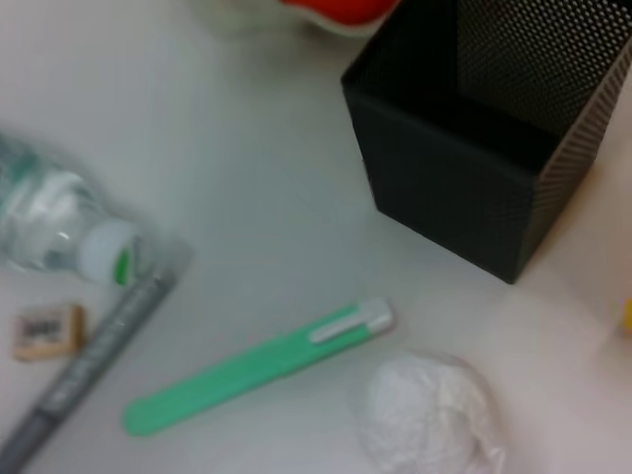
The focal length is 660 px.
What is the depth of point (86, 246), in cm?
29.2
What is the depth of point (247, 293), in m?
0.311
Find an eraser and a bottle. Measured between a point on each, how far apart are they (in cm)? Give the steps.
Eraser: at (48, 332), depth ≈ 31.3 cm
Bottle: at (19, 211), depth ≈ 29.9 cm
Gap in the image plane ≈ 5.7 cm
Depth gap = 31.3 − 29.9 = 1.4 cm
Total distance = √(gap in the image plane² + depth gap²) = √(5.7² + 1.4²) = 5.9 cm
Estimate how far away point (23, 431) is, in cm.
29.4
